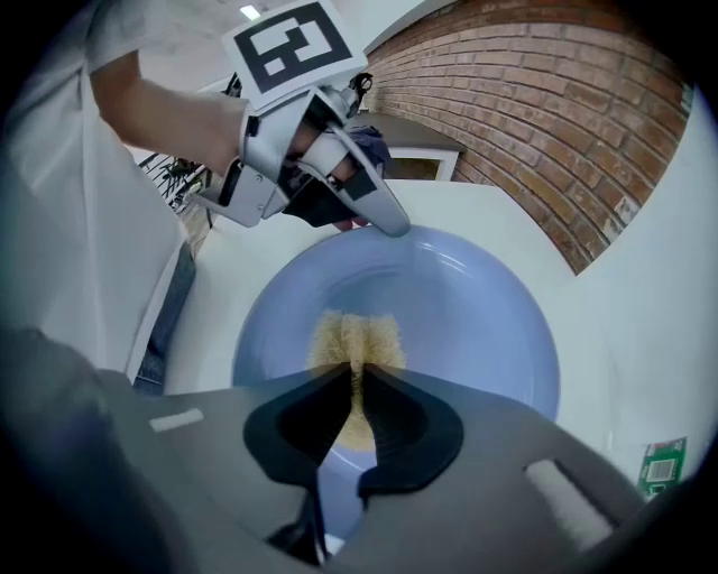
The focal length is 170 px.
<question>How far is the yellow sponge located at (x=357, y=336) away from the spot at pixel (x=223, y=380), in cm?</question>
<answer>That's roughly 13.9 cm.</answer>
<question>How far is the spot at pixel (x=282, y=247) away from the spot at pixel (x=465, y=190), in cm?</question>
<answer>That's roughly 34.6 cm.</answer>
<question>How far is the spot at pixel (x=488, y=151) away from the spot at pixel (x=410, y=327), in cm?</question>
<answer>That's roughly 73.1 cm.</answer>
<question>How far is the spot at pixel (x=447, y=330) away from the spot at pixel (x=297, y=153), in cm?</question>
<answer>That's roughly 18.1 cm.</answer>
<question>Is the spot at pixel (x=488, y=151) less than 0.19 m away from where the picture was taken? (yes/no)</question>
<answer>no</answer>
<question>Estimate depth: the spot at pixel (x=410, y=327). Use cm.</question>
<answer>It's roughly 14.2 cm from the lens.</answer>
